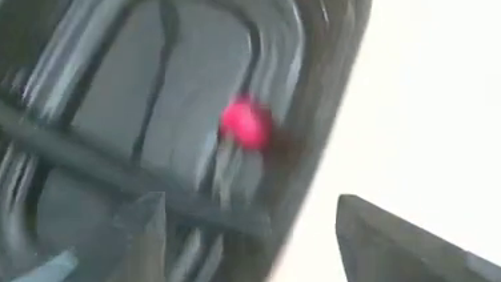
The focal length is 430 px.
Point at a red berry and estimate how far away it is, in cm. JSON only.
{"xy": [244, 119], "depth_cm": 20.1}
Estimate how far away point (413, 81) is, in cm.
22.0
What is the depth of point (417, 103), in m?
0.218
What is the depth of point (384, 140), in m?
0.215
